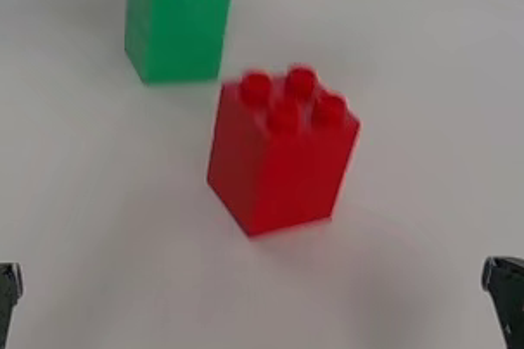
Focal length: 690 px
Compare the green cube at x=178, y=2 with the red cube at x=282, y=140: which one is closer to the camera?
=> Looking at the green cube at x=178, y=2 and the red cube at x=282, y=140, the camera sits closer to the red cube.
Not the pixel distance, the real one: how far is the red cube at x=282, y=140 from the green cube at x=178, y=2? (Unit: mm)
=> The distance of the red cube at x=282, y=140 from the green cube at x=178, y=2 is about 91 mm.
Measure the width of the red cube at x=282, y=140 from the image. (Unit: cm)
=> The real width of the red cube at x=282, y=140 is roughly 4.0 cm.
